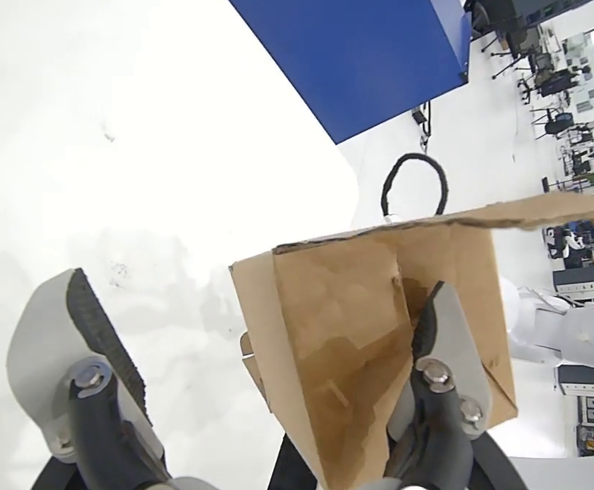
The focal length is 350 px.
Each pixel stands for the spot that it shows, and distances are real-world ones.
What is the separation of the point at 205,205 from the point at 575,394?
723.2 cm

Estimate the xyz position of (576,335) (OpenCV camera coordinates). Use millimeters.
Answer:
(361, 115, 434)

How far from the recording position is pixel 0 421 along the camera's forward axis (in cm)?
23.4

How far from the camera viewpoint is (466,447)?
0.07 metres

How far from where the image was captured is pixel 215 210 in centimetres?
42.3

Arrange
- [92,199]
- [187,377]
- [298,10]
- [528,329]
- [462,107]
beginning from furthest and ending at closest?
[462,107], [298,10], [528,329], [187,377], [92,199]

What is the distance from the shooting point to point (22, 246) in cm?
27.2

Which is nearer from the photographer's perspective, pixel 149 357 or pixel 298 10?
pixel 149 357

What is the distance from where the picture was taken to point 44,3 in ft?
1.06

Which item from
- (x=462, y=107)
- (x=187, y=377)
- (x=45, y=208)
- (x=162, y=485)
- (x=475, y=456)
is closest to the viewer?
(x=162, y=485)

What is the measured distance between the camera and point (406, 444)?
7.9 cm

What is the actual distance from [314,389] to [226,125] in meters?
0.41

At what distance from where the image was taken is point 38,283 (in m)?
0.27

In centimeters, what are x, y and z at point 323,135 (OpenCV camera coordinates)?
(4.6, -18.6, 61.9)

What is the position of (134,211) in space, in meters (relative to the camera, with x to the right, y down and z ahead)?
(-0.163, -0.034, 0.348)

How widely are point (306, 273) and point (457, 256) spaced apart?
0.06 metres

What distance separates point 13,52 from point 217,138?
213 millimetres

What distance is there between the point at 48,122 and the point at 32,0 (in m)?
0.12

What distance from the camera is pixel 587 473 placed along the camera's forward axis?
32.7 cm

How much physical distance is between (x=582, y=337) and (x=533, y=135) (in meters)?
7.48

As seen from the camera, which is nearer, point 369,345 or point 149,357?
point 369,345

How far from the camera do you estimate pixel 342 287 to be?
12.2 centimetres

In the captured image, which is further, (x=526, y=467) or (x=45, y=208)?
(x=526, y=467)
